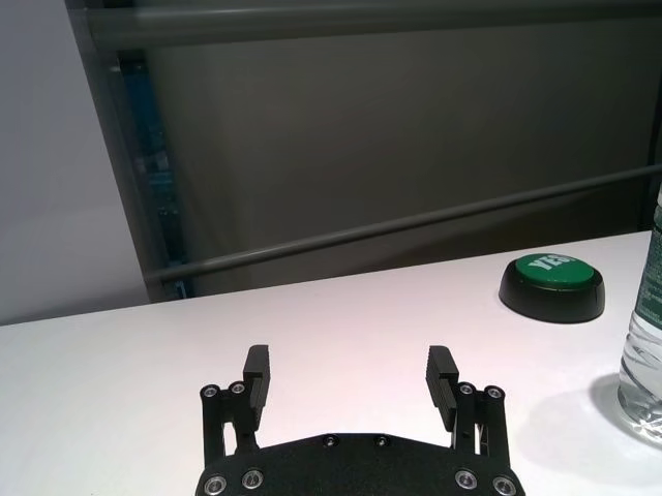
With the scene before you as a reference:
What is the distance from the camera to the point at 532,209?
44.69 inches

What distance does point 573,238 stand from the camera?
47.88 inches

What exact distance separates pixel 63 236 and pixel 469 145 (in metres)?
0.88

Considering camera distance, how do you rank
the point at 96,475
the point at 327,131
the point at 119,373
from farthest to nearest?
the point at 327,131 > the point at 119,373 > the point at 96,475

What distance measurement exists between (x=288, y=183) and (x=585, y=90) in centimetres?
82.4

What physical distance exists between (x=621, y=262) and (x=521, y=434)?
308mm

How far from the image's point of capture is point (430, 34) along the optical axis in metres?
0.88

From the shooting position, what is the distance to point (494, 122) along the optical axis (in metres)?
1.00

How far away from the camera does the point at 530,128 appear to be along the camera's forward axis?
1.03 metres

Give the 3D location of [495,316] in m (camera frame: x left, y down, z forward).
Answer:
(-0.156, 0.065, 0.375)

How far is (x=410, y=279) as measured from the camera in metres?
0.46

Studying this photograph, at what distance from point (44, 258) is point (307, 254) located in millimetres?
591

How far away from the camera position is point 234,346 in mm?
368

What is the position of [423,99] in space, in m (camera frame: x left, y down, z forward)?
(-0.219, -0.338, 0.923)

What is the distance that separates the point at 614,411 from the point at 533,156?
37.47 inches

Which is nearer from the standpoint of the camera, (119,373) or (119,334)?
(119,373)

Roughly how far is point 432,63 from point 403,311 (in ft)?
2.34

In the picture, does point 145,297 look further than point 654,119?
No

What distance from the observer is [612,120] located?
110.7 centimetres

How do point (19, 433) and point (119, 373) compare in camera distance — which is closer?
point (19, 433)

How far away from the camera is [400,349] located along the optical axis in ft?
1.12

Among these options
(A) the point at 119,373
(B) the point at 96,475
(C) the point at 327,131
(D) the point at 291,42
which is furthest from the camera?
(C) the point at 327,131

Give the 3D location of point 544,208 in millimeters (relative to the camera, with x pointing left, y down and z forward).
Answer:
(-618, -111, 1147)
